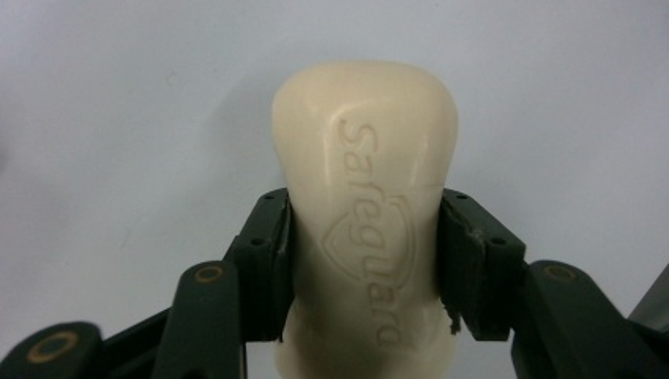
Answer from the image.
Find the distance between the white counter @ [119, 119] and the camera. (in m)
0.126 m
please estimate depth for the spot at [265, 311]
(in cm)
7.2 cm
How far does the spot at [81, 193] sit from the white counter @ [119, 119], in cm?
3.1 cm
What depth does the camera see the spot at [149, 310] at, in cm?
12.8 cm
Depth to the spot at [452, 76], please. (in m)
0.137 m
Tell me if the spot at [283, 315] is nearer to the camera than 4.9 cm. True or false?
False
